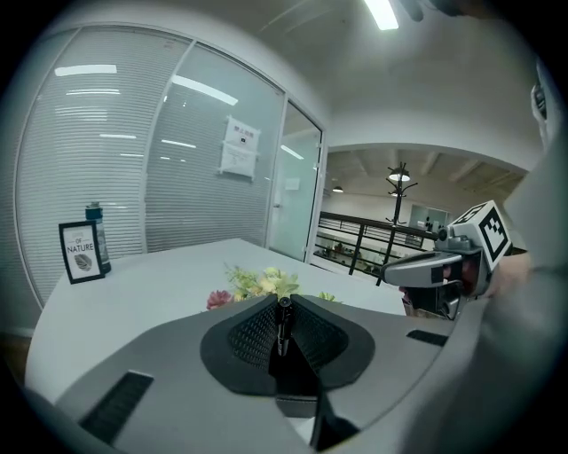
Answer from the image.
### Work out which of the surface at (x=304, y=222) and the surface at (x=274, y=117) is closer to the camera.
The surface at (x=274, y=117).

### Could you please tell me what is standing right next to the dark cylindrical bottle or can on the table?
A black-framed sign with the word "NATURE" on it is standing next to it.

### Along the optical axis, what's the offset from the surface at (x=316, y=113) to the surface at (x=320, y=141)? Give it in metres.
0.29 m.

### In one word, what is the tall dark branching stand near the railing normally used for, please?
Hanging

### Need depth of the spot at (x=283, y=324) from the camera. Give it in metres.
0.10 m.

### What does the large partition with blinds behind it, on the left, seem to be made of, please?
Glass panels in a frame

